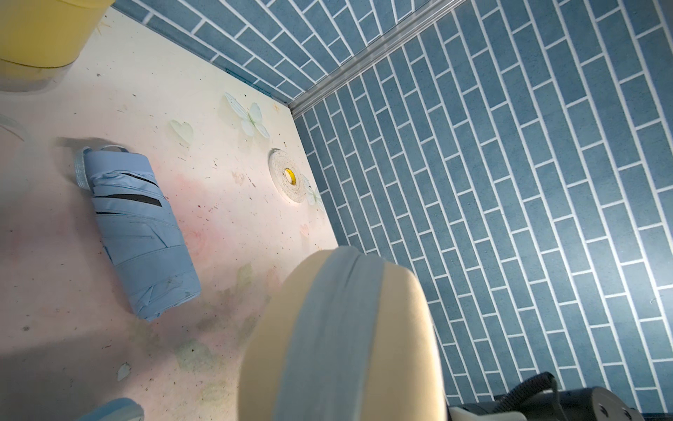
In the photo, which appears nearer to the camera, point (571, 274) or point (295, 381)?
point (295, 381)

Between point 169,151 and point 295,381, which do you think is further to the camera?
point 169,151

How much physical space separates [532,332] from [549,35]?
2.101 feet

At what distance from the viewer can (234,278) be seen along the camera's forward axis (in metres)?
0.342

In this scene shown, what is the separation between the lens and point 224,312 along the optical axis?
31.2cm

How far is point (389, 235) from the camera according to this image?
701 mm

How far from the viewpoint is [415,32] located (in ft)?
1.950

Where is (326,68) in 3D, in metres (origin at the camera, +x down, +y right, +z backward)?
(-0.394, -0.007, -0.633)

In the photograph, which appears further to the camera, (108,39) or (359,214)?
(359,214)

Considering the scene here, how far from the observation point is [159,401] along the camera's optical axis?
0.738 feet

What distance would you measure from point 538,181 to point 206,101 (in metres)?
0.720

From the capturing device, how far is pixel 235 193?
0.393 m

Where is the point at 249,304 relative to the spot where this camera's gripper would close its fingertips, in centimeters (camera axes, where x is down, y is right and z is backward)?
(5.8, -11.8, -25.4)

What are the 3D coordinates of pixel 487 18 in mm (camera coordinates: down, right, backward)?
(-448, 366, -545)

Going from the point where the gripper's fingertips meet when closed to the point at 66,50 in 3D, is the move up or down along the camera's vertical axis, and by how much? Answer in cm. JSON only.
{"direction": "up", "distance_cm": 18.2}

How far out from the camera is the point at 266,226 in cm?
43.5

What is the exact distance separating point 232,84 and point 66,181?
354 mm

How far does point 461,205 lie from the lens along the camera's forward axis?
61.7cm

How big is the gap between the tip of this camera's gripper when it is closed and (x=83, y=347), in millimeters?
228

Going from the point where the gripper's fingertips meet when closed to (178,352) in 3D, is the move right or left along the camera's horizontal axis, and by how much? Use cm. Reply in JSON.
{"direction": "left", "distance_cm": 16.1}

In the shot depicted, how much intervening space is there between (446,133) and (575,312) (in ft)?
1.650

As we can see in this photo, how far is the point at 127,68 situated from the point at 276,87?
375 mm

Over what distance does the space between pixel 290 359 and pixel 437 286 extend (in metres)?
0.683

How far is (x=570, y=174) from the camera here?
20.66 inches

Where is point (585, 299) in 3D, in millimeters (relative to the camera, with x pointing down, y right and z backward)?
(159, 595, -544)

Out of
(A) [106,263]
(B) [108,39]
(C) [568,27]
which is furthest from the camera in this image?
(C) [568,27]

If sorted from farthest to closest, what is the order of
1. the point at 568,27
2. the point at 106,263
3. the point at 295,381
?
1. the point at 568,27
2. the point at 106,263
3. the point at 295,381
